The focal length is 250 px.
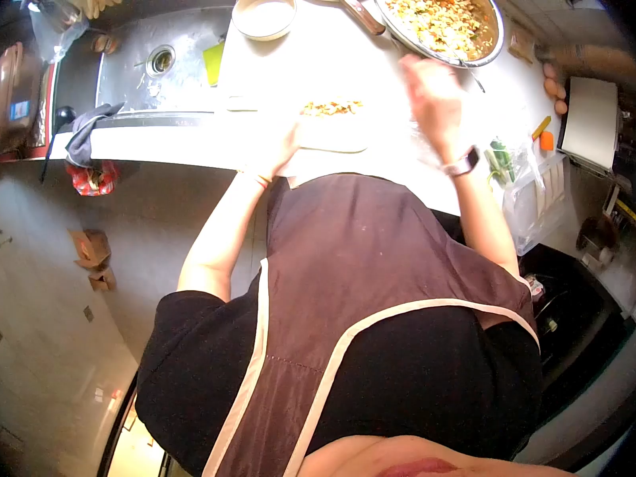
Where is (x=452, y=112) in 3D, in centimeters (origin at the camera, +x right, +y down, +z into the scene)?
(17.3, -15.8, 24.8)

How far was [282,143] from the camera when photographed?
0.36 metres

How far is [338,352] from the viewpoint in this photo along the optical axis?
17.3cm

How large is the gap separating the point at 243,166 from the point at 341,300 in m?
0.27

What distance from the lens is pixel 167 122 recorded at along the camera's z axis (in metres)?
0.40

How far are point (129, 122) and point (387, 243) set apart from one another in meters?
0.58

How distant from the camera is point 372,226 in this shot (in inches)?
11.21

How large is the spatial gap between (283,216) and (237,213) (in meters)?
0.07

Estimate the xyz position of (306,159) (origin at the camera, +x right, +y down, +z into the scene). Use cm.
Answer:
(-2.3, -16.3, 48.9)

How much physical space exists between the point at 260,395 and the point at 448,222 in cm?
52.7

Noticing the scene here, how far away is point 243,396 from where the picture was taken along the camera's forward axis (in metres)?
0.14

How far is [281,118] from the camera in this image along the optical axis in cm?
35.6

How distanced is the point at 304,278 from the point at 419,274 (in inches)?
4.53

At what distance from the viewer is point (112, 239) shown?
122.5 centimetres

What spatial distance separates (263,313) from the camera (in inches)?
7.64

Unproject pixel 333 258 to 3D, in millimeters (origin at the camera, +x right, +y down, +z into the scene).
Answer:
(15, 19, 237)

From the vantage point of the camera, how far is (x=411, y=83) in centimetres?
26.3
